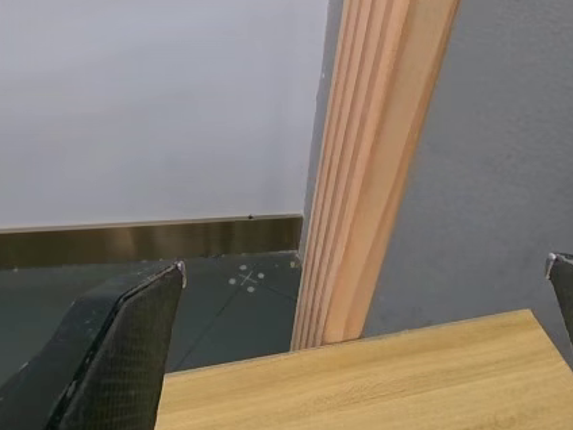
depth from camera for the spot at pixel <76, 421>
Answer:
Approx. 6.4 centimeters.
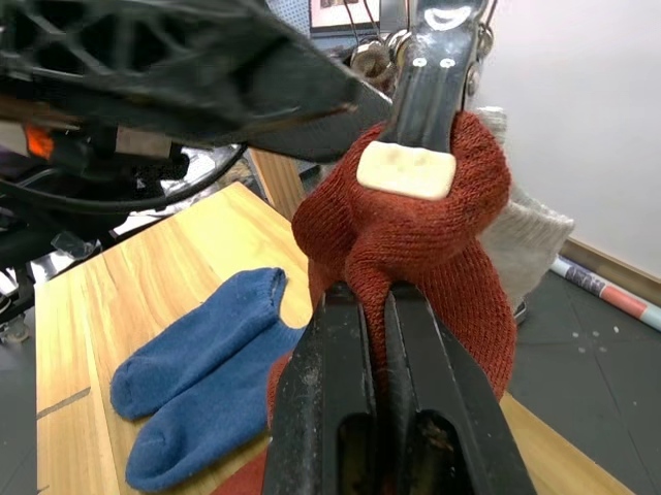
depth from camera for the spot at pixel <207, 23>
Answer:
Approx. 7.4 centimeters.
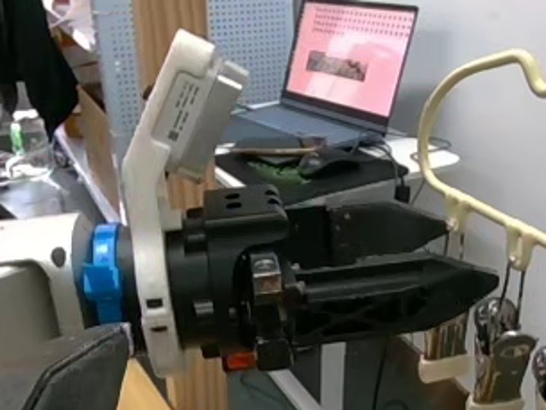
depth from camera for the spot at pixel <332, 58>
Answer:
Approx. 140.1 centimeters.
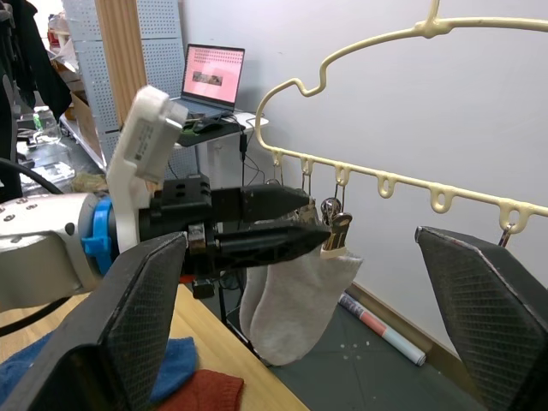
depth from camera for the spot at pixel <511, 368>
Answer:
Approx. 6.4 centimeters.
